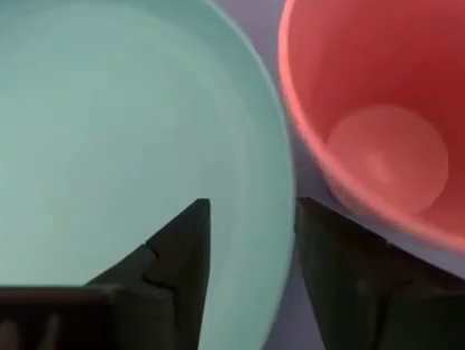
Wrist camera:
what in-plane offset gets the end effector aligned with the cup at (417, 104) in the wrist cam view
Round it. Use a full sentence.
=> To aim the arm at the cup at (417, 104), jog it 8 cm to the right and 2 cm up.
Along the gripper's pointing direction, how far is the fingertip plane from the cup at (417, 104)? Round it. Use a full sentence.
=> Measured along the approach axis, the fingertips are short of the cup at (417, 104) by 6 cm.
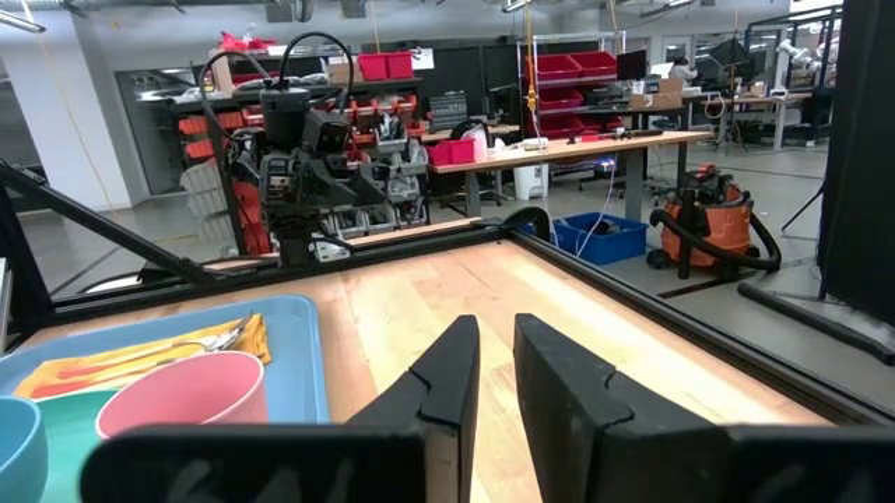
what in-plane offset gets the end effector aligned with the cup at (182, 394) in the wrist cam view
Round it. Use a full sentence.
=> To aim the arm at the cup at (182, 394), jog it 17 cm to the left and 12 cm down.
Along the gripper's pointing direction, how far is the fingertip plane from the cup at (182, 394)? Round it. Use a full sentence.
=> Measured along the approach axis, the fingertips are short of the cup at (182, 394) by 13 cm.
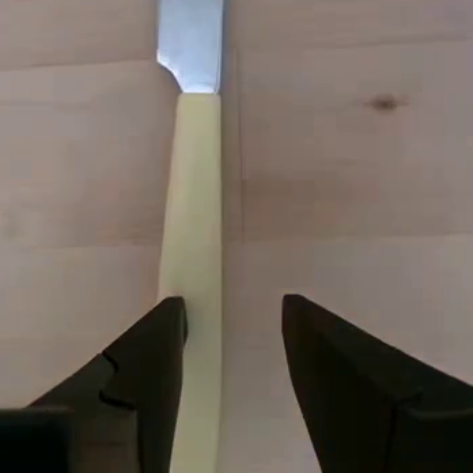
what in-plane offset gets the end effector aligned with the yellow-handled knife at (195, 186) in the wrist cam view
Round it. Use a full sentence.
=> To aim the arm at the yellow-handled knife at (195, 186), jog it 1 cm to the left and 3 cm up.
